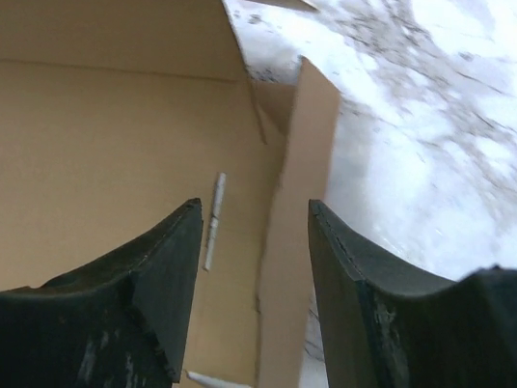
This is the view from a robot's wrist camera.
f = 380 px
Q: Quick check: fingertips to the cardboard located at (108, 98), along the approach axis, how far? Give it in mm.
A: 119
Q: How much lateral travel brings the tool tip in line with the cardboard located at (108, 98)? Give it in mm. Positive means right.
A: -105
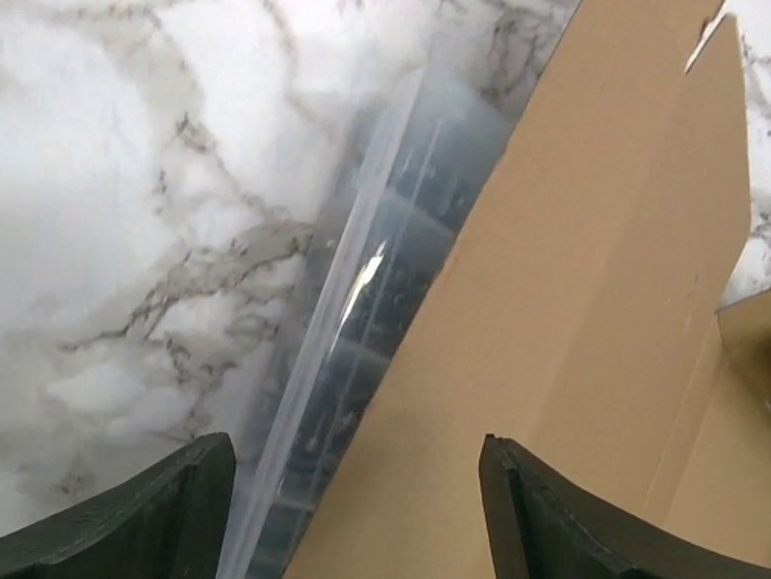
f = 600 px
Q: Quick check: fingertips to the cardboard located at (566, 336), along the approach axis, how far? Give it in mm.
A: 73
Q: How much lateral travel brings the tool tip in line with the cardboard? Give it in mm. Positive means right.
A: +75
